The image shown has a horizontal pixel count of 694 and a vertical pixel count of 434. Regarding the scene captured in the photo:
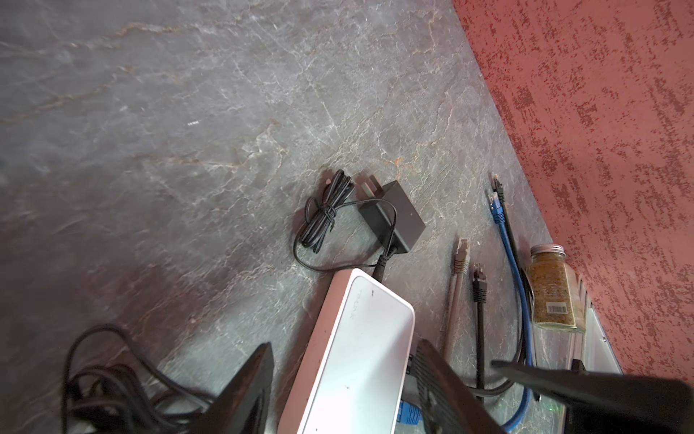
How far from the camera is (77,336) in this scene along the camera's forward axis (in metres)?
0.104

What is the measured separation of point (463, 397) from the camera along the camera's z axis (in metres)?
0.066

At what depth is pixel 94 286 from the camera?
11.0cm

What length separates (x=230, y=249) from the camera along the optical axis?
14.6 centimetres

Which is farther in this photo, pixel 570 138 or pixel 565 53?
pixel 570 138

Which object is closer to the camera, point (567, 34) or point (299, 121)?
point (299, 121)

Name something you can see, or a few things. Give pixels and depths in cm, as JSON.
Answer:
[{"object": "spice jar", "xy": [555, 289], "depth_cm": 34.7}, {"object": "switch", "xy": [360, 345], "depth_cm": 15.5}]

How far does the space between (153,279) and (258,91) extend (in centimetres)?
13.2

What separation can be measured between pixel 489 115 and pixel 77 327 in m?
0.553

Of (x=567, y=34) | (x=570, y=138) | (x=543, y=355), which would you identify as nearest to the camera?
(x=543, y=355)

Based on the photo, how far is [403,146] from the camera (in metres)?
0.270

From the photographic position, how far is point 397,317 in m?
0.180

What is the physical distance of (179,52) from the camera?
0.503 ft

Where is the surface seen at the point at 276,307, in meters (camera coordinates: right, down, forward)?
(-0.043, 0.055, 0.155)

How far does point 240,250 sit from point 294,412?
0.295 feet

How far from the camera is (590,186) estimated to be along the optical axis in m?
0.481

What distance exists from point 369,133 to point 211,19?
147 mm

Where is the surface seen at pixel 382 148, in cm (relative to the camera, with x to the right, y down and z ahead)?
(3.9, -6.4, 25.0)
